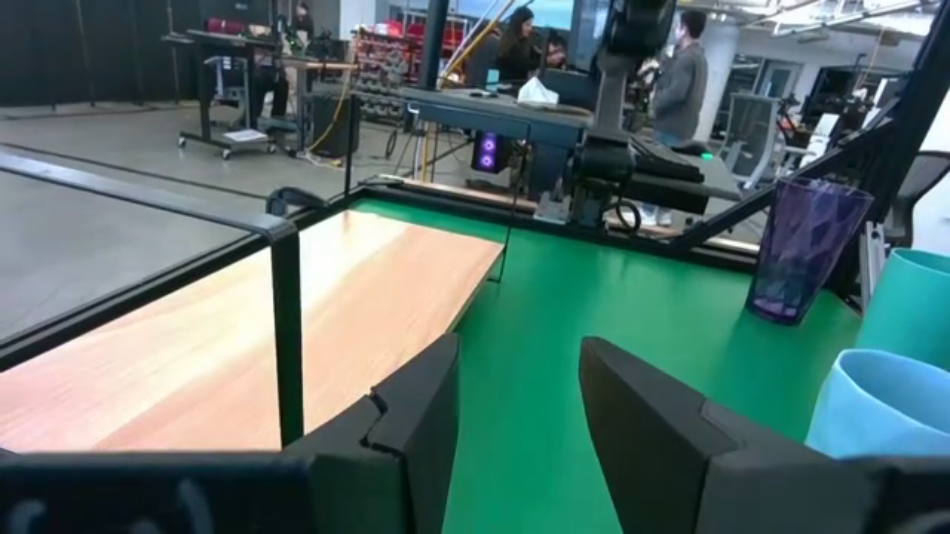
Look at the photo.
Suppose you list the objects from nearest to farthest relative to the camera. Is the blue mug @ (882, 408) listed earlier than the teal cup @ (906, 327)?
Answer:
Yes.
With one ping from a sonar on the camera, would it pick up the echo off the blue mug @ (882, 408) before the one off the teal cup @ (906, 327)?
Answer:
Yes.
